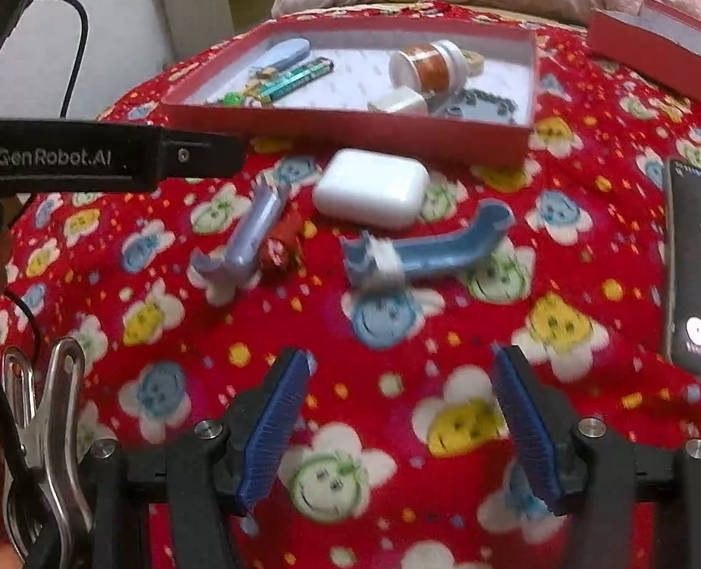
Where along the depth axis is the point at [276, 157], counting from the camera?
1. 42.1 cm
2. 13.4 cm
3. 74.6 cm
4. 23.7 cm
4
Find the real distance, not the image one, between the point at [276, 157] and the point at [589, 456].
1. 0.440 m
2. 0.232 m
2
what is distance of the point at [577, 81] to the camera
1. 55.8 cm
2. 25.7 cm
2
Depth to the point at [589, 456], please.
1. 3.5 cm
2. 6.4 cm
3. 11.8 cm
2
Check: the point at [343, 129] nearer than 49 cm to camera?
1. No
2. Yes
2
